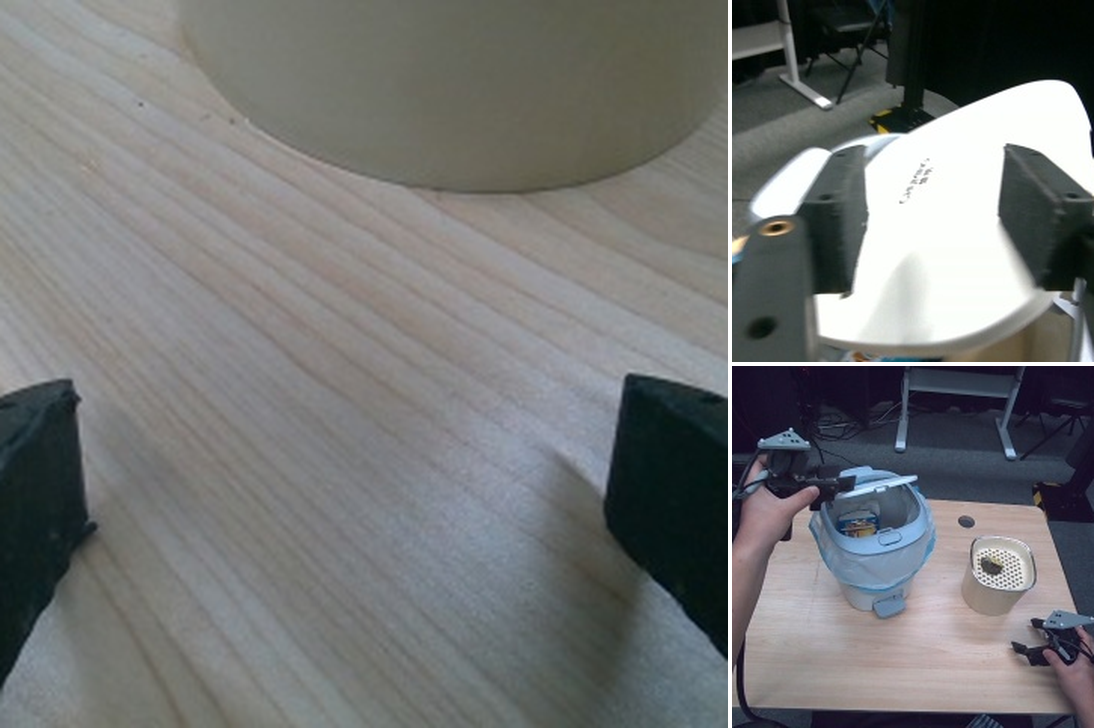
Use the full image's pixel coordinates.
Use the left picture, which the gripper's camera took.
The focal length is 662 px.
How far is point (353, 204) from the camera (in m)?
0.132
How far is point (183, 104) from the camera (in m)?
0.147
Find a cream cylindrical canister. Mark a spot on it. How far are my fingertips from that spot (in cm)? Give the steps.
Where the fingertips would meet: at (338, 402), depth ≈ 11.2 cm
Cream cylindrical canister: at (465, 73), depth ≈ 11.2 cm
Ahead = object depth − fingertip depth = 11.2 − 11.2 = 0.0 cm
Right of the fingertips ≈ 2.2 cm
Down from the fingertips ≈ -5.6 cm
Distance = √(ahead² + right² + down²) = √(0.0² + 2.2² + (-5.6)²) = 6.0 cm
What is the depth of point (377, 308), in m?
0.121
